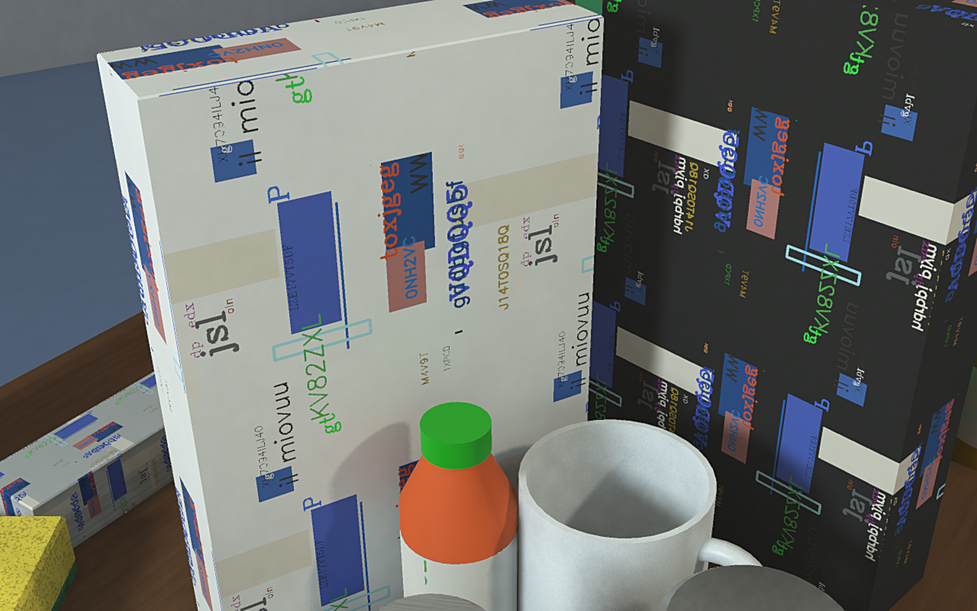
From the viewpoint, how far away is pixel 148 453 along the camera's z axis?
2.108 feet

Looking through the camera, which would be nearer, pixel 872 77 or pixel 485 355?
pixel 872 77

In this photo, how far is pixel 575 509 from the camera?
0.554 m

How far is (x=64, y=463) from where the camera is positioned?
61.8cm

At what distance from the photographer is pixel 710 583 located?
1.424ft

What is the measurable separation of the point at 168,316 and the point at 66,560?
211 mm

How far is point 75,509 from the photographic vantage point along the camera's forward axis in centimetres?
60.9

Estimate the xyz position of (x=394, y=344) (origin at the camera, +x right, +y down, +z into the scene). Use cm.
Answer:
(-4.0, 1.7, 49.1)

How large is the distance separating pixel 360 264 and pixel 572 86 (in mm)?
115

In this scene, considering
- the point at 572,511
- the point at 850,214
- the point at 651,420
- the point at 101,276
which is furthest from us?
the point at 101,276

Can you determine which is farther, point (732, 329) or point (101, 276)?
point (101, 276)

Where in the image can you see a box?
[354,269]

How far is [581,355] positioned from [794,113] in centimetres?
15.0

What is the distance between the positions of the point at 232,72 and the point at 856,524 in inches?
13.52

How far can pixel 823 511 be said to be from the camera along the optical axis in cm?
54.8

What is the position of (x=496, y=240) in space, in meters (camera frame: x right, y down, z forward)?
(0.003, -0.028, 0.494)

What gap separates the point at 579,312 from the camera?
0.537 m

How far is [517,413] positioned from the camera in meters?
0.545
